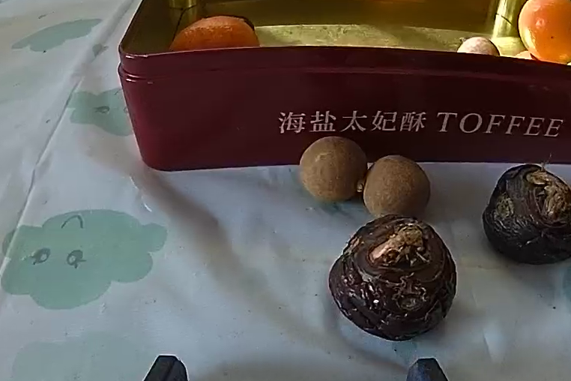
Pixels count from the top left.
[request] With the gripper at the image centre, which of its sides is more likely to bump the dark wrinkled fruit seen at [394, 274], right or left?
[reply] right
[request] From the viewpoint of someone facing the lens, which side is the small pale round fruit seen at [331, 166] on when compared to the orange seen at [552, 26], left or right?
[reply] right
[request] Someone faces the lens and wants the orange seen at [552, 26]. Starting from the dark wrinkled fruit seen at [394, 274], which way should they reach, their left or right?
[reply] left
